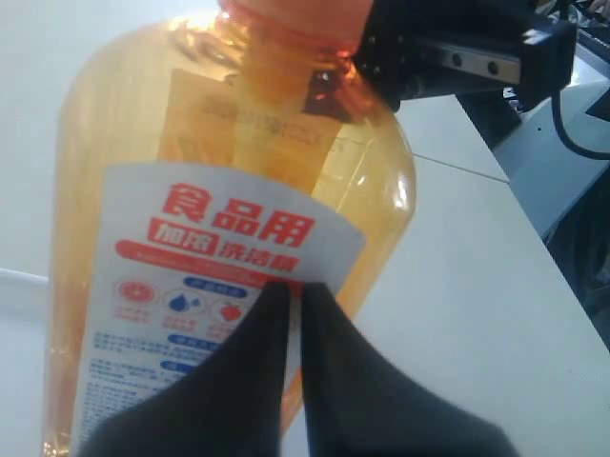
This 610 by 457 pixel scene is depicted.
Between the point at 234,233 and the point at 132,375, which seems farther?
the point at 132,375

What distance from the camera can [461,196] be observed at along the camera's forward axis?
0.548 metres

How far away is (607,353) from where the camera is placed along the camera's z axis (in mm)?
405

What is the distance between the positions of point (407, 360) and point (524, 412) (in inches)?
3.42

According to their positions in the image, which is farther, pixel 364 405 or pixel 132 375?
pixel 132 375

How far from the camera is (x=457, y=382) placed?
333mm

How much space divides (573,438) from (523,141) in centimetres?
88.5

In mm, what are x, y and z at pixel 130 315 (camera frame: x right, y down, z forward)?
(-47, 30, 129)

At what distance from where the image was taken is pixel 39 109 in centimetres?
43.8

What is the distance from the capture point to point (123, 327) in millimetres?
131

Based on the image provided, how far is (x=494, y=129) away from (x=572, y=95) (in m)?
0.165

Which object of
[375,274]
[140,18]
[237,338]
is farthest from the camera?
[140,18]

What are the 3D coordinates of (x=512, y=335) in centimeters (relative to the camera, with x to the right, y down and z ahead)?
(17.1, 10.5, 38.8)

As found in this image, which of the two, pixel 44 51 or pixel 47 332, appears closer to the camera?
pixel 47 332

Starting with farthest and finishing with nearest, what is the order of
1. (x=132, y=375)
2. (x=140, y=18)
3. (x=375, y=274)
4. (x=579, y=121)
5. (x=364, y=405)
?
(x=579, y=121), (x=140, y=18), (x=375, y=274), (x=132, y=375), (x=364, y=405)

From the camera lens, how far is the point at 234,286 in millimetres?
124

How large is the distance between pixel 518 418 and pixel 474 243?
190mm

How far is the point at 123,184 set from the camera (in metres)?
0.108

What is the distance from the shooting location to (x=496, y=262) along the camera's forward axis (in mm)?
464

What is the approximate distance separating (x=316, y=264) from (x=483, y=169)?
21.90 inches

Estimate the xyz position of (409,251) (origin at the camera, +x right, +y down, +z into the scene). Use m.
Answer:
(0.098, 0.041, 0.435)

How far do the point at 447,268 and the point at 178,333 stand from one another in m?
0.344

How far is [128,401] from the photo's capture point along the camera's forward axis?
5.74 inches
